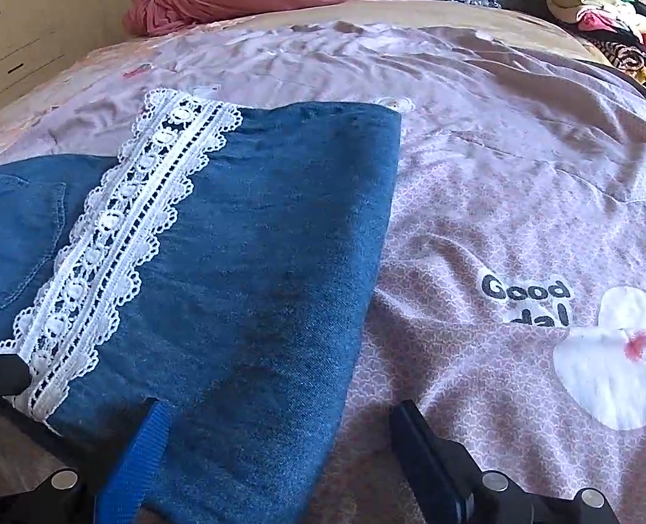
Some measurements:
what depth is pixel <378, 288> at around 14.7 cm
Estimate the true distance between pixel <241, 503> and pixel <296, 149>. around 16.7 cm
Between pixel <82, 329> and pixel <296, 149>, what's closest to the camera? pixel <82, 329>
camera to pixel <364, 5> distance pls around 105.2 cm
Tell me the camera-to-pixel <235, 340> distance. around 12.4 cm
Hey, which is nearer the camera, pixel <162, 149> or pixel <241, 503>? pixel <241, 503>
